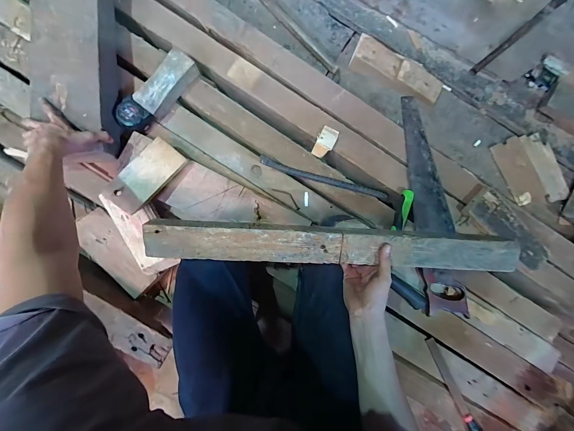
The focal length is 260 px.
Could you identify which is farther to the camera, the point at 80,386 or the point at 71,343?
the point at 71,343

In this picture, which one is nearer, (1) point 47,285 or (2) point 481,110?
(1) point 47,285

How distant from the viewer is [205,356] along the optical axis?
454 millimetres

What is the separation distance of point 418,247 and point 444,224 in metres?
0.269

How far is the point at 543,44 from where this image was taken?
2.406 feet

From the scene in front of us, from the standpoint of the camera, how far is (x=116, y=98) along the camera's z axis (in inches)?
24.40

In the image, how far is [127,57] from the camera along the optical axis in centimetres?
65.4

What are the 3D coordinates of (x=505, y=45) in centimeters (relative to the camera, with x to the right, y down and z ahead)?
(58.9, -45.9, 70.1)

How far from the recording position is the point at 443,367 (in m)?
0.637

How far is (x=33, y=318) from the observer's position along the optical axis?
0.237 metres

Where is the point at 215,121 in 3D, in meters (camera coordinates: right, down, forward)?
(-0.185, -0.242, 0.668)

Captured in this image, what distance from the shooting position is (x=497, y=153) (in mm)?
794

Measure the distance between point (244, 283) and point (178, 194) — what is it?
0.267 meters

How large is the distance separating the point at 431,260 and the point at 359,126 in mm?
399

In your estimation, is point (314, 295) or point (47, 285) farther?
point (314, 295)

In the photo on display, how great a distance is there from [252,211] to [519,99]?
914 millimetres

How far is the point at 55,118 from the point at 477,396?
1.143 metres

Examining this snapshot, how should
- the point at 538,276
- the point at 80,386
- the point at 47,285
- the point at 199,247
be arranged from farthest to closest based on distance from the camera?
1. the point at 538,276
2. the point at 199,247
3. the point at 47,285
4. the point at 80,386

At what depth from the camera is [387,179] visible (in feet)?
2.254

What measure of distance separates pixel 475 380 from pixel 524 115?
2.593ft

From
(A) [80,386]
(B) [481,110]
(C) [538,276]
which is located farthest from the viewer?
(B) [481,110]

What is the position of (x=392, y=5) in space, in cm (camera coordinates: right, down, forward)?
(30.6, -60.9, 75.3)

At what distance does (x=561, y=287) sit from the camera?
646 millimetres
